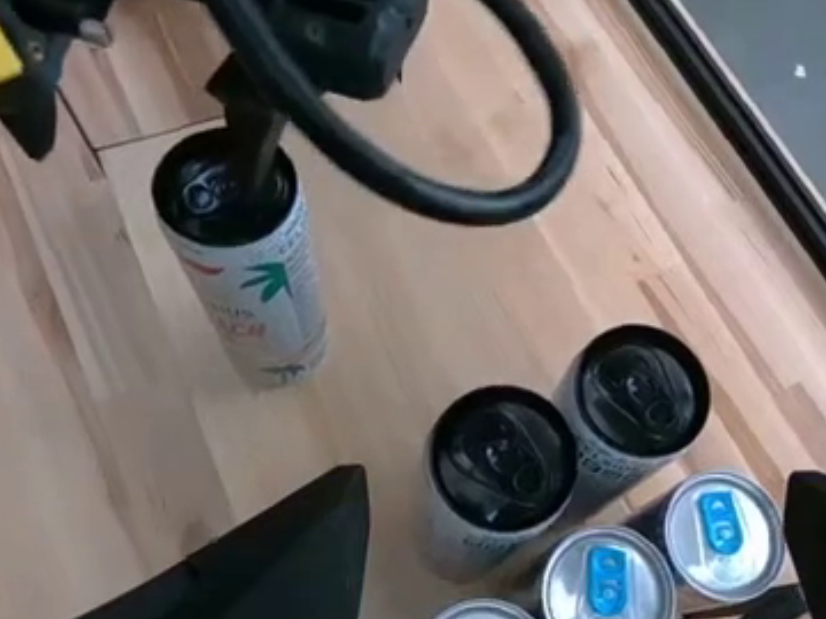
- the black-topped can near (632, 395) L-R distance from jaws: 3.0 centimeters right.
- distance from camera to the black-topped can near (632, 395): 28.8 centimeters.
- jaw tip to the lid near (606, 572) distance: 18.2 centimeters.
